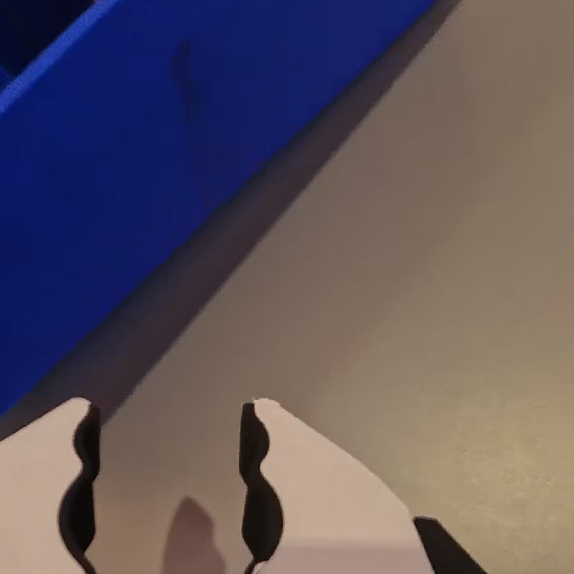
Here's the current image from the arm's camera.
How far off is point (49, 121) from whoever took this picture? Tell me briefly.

Point (49, 121) sits 0.15 m from the camera.

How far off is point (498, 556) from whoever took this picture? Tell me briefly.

Point (498, 556) sits 0.20 m from the camera.

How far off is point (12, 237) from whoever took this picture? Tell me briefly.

Point (12, 237) sits 0.16 m from the camera.

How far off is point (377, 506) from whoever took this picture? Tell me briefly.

Point (377, 506) sits 0.09 m from the camera.

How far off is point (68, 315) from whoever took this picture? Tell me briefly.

Point (68, 315) sits 0.20 m from the camera.

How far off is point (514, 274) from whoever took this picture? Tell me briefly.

Point (514, 274) sits 0.24 m from the camera.

